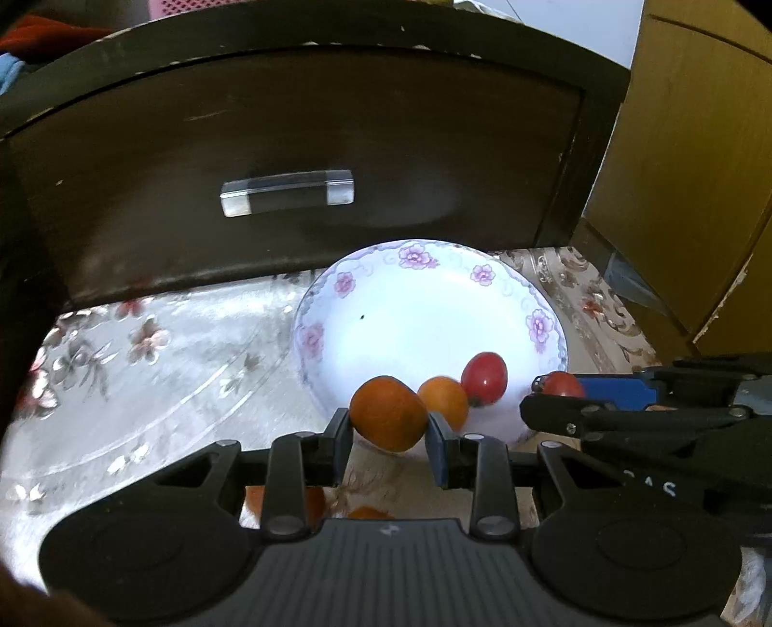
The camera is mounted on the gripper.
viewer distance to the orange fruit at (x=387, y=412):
0.13 meters
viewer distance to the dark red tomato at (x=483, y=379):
0.21 meters
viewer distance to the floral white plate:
0.27 meters
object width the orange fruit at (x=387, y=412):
0.03 meters
